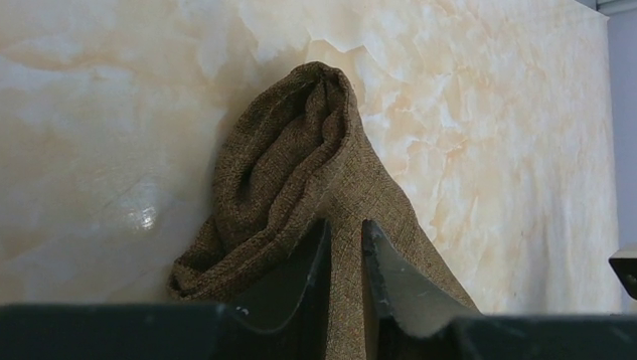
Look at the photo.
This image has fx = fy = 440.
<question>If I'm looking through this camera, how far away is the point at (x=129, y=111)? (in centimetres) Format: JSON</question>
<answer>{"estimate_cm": 11.5}</answer>
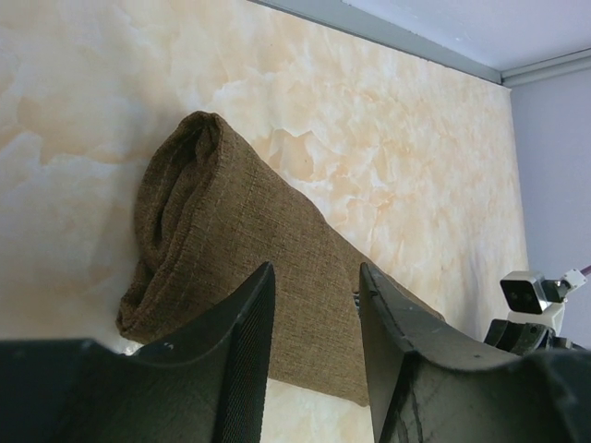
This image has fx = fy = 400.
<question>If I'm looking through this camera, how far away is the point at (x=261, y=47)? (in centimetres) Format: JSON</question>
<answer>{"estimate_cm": 20.7}</answer>
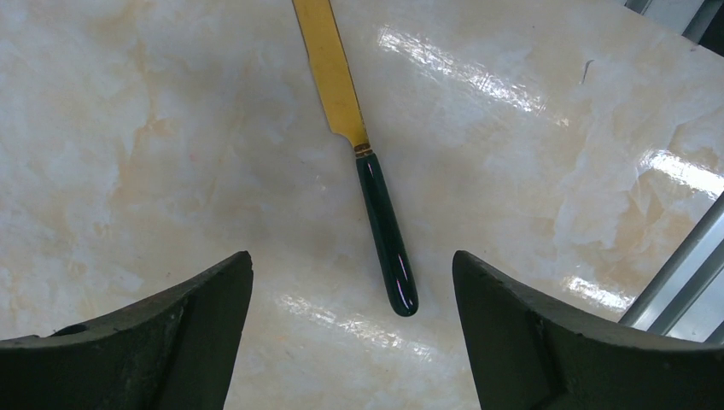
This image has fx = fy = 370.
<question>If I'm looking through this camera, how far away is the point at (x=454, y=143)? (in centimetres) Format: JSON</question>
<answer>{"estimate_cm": 16.4}</answer>
